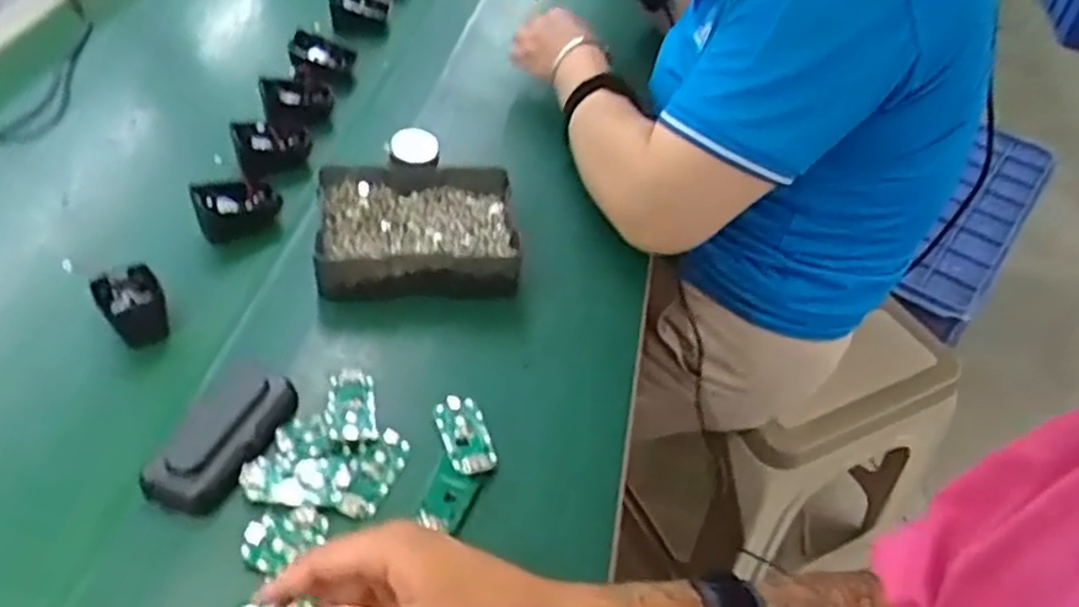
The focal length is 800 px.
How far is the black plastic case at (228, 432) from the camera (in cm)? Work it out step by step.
Endpoints: (276, 374), (165, 507)
True span ≈ 11.0 cm
Span in pixels = √((276 - 165)² + (507 - 374)²) = 173 px
Distance from the camera = focal length · true span / span in pixels = 800 · 11.0 / 173 = 50.9 cm
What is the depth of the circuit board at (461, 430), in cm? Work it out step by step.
Endpoints: (451, 395), (478, 475)
True span ≈ 5.8 cm
Span in pixels = √((478 - 451)² + (475 - 395)²) = 84 px
Distance from the camera = focal length · true span / span in pixels = 800 · 5.8 / 84 = 55.2 cm
